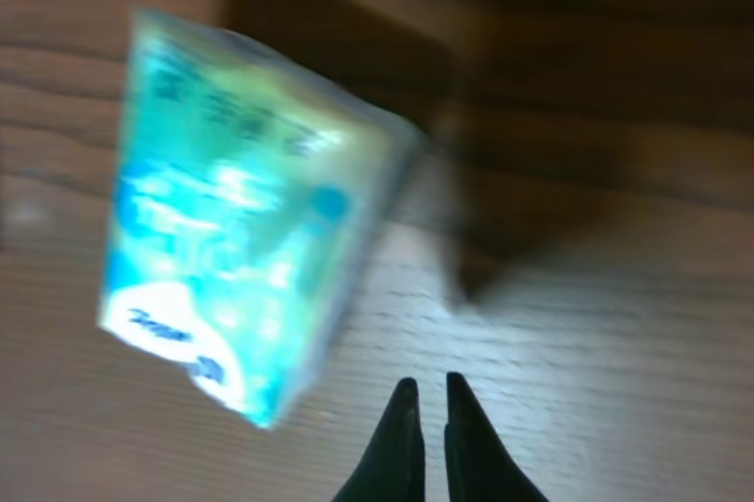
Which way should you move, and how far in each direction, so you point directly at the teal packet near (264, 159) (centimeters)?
left by 2.6 cm; up by 5.3 cm
